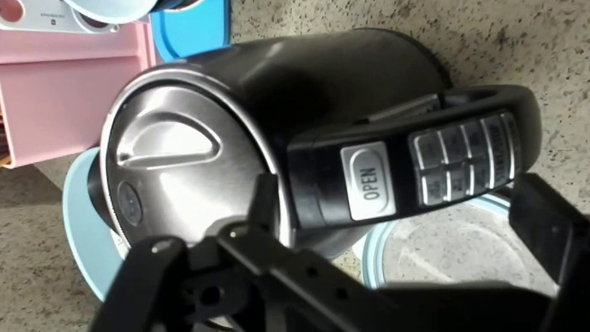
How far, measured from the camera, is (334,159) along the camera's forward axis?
0.545ft

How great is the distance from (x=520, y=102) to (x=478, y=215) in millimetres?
211

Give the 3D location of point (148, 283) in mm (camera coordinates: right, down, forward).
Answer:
(-31, 25, 96)

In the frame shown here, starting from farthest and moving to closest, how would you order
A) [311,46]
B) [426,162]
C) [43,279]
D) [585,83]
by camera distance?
[43,279] > [585,83] > [311,46] > [426,162]

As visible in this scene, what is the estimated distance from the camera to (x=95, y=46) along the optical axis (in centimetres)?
47.1

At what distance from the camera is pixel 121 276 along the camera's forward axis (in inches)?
3.90

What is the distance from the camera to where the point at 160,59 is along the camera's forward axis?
51.7 cm

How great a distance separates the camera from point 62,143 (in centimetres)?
45.8

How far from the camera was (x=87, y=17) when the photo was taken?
44.6 cm

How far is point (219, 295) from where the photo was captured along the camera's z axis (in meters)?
0.117

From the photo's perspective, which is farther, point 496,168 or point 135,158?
point 135,158

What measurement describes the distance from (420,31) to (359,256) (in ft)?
0.739

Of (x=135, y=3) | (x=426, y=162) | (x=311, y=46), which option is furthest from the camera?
(x=135, y=3)

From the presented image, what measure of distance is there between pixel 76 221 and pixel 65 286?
9.4 cm

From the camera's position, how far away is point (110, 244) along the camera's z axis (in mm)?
578

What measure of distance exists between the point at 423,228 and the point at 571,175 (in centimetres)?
13.2

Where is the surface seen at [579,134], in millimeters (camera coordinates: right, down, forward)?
(216, -23, 317)

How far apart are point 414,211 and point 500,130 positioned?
0.158 feet

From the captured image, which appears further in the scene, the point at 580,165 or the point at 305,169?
the point at 580,165

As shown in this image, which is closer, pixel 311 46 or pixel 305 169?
pixel 305 169

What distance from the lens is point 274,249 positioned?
4.20 inches

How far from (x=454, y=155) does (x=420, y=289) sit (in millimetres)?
80

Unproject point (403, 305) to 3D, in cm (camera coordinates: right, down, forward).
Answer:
(2.2, 2.8, 8.9)
